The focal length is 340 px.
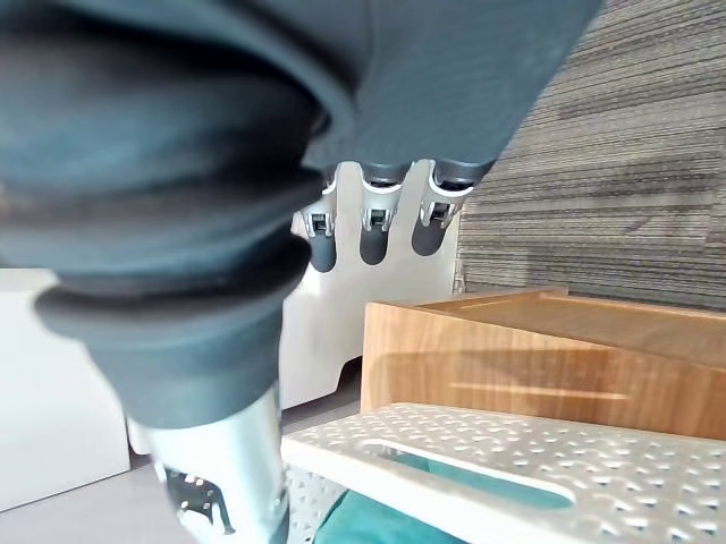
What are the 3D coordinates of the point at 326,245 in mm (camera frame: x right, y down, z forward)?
(-13, -19, 161)

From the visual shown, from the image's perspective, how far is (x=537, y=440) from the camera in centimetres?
18.1

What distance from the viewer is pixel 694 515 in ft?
0.355

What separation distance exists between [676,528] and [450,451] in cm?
9.3

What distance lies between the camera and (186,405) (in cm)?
6.1

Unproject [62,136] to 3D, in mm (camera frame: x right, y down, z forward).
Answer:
(-31, -16, 36)

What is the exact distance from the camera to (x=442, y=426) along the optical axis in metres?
0.218

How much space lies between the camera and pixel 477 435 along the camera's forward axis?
19.8 cm

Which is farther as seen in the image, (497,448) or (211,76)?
(497,448)

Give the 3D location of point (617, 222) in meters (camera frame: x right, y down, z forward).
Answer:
(0.380, -0.092, 0.495)

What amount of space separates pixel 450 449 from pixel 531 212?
1.702ft

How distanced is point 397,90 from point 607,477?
16.1 centimetres

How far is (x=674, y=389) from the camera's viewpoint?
17.8 cm

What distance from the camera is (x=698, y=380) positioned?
0.564 feet

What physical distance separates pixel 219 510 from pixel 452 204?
0.129 m

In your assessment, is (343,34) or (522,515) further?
(522,515)

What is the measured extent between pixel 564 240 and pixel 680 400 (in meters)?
0.429

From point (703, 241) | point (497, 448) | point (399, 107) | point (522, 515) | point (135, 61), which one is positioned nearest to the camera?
point (135, 61)

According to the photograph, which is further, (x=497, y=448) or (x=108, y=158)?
(x=497, y=448)

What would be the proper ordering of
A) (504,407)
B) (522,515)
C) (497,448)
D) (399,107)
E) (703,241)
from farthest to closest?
(703,241) → (504,407) → (497,448) → (522,515) → (399,107)

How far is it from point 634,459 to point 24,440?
0.412 m

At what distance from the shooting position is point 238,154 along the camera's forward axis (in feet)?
0.151

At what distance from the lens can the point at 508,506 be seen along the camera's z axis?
0.119 metres
